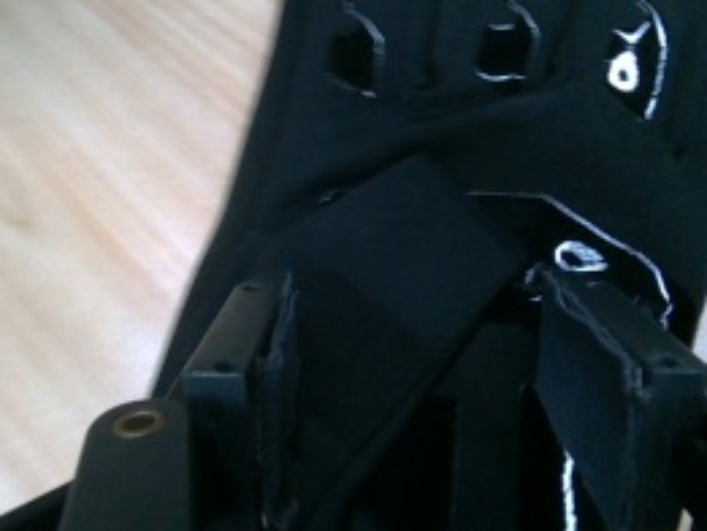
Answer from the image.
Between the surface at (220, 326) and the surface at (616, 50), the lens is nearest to the surface at (220, 326).
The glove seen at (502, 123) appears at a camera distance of 106 millimetres.
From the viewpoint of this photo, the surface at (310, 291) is 102 millimetres away.
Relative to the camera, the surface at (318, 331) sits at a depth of 99 millimetres.
